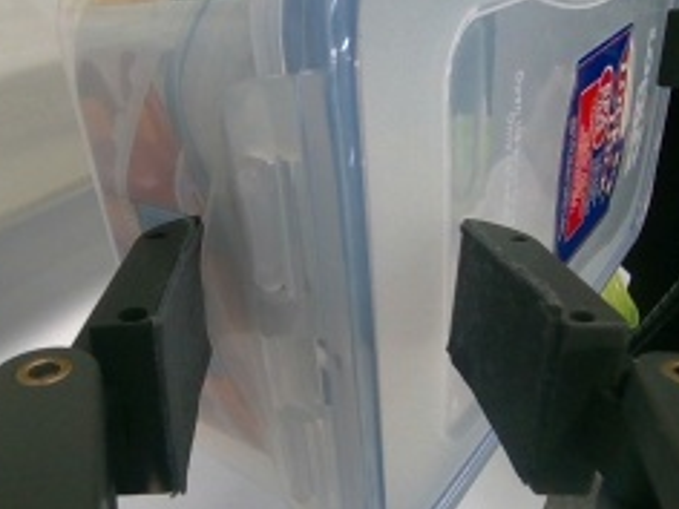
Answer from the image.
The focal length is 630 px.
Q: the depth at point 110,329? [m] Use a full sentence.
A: The camera sees point 110,329 at a depth of 0.077 m.
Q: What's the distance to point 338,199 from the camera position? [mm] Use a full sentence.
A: Point 338,199 appears at a camera distance of 95 mm.
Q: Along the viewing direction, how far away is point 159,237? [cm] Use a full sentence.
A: The camera is separated from point 159,237 by 10.1 cm.
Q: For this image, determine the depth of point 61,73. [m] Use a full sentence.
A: In camera coordinates, point 61,73 has a depth of 0.313 m.
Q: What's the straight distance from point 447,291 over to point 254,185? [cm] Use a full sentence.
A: Measured point to point, point 447,291 and point 254,185 are 5.2 cm apart.
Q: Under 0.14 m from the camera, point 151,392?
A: yes
